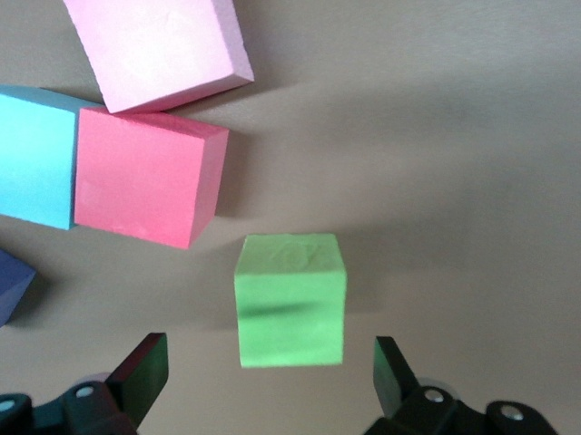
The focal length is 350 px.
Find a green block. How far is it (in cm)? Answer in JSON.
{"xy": [291, 275], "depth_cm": 18.7}
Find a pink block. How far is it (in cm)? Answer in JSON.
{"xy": [150, 167], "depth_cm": 17.3}
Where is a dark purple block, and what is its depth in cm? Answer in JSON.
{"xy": [16, 275], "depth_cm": 24.2}
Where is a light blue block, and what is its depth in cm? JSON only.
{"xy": [39, 118], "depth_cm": 16.5}
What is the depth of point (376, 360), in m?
0.15
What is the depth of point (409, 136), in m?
0.22
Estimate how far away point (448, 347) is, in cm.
27.1
